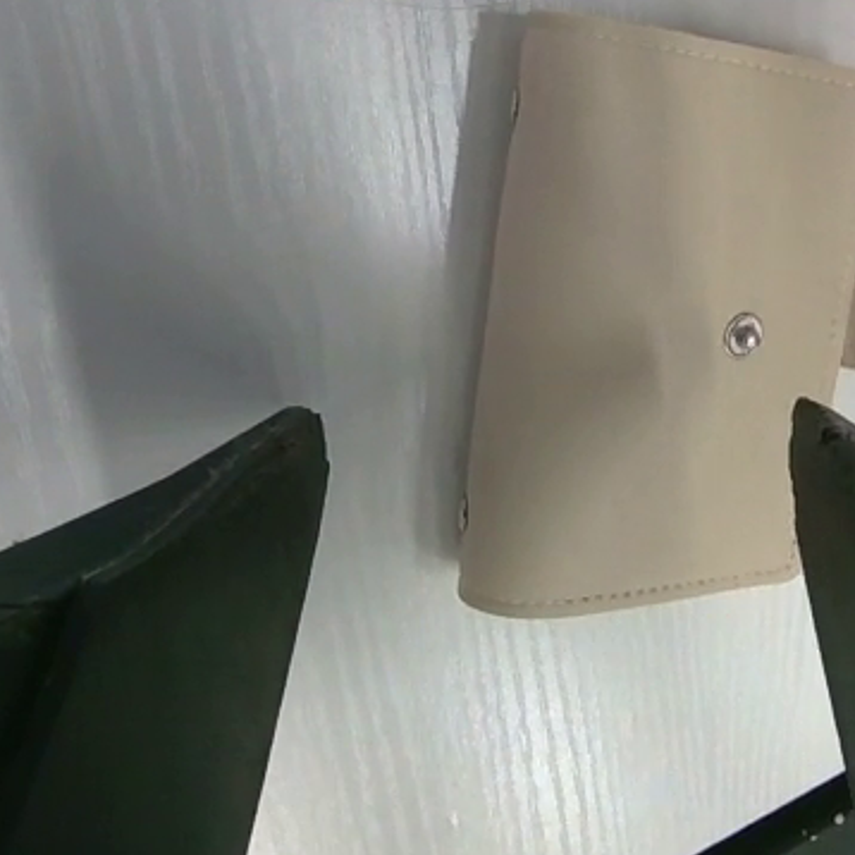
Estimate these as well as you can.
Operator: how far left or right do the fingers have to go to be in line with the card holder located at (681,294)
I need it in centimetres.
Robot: 2.3 cm to the right or so.
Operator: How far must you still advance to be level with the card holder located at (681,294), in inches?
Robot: 1.1 in.
